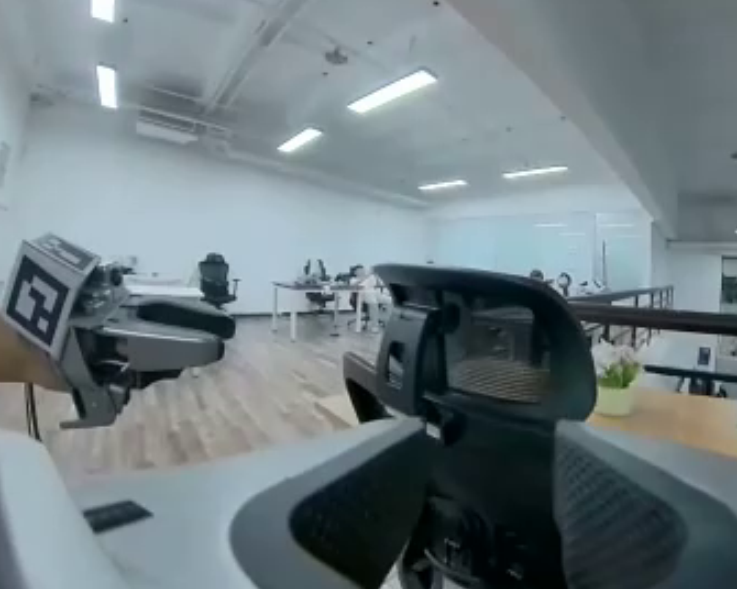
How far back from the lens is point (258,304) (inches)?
Approximately 232.1 inches.
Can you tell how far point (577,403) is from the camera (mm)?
Its depth is about 286 millimeters.
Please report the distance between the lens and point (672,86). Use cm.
Estimated at 181.8 centimeters.
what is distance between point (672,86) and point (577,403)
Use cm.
They're about 357.7 centimeters apart.
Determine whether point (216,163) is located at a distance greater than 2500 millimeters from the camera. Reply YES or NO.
YES
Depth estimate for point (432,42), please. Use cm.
264.8 centimeters from the camera.
